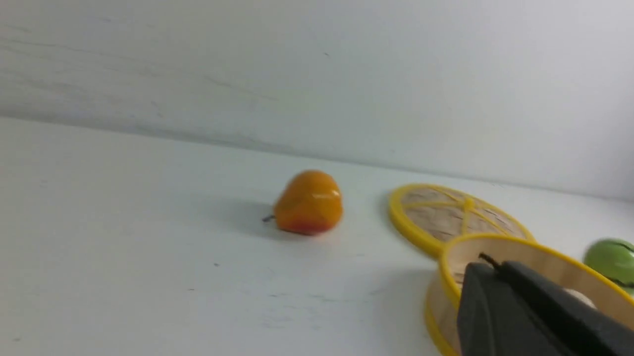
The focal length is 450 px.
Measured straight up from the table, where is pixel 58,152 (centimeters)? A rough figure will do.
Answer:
0
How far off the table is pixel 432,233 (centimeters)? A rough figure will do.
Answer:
3
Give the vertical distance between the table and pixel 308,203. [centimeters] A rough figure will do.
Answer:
6
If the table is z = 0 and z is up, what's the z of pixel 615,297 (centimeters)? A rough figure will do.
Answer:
6
